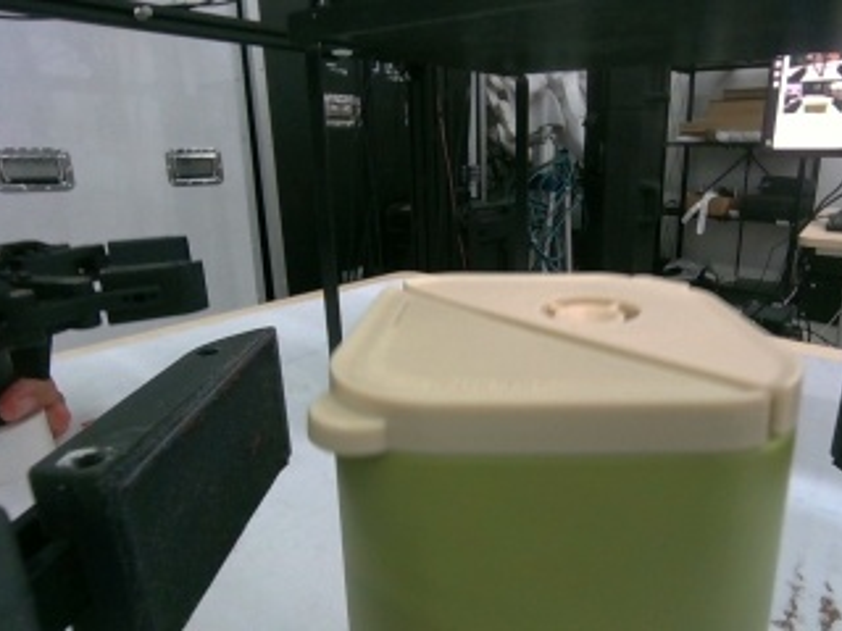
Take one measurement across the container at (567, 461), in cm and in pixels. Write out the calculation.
Physical span ≈ 5.1 cm
Opposite edges: (332, 452), (793, 452)
Span in pixels = 793 − 332 = 461 px
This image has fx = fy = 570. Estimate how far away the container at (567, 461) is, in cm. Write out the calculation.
Depth = focal length × physical span / span in pixels = 570 × 5.1 / 461 = 6.3 cm
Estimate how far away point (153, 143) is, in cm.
159.8
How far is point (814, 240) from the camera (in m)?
1.146
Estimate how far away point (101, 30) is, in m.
1.491
